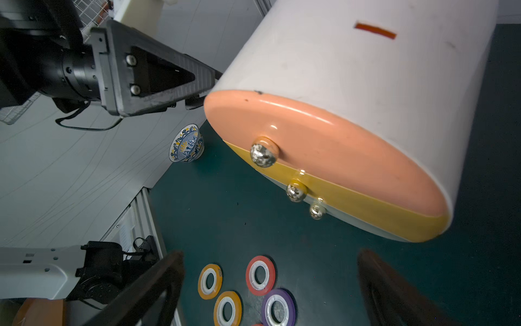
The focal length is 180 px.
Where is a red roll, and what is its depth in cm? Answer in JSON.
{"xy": [261, 289], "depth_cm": 30.0}
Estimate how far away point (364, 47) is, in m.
0.084
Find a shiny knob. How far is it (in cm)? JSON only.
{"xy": [263, 151], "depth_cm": 11.1}
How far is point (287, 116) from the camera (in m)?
0.085
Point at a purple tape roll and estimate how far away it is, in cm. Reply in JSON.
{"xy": [277, 294], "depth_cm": 28.3}
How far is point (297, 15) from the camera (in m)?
0.105
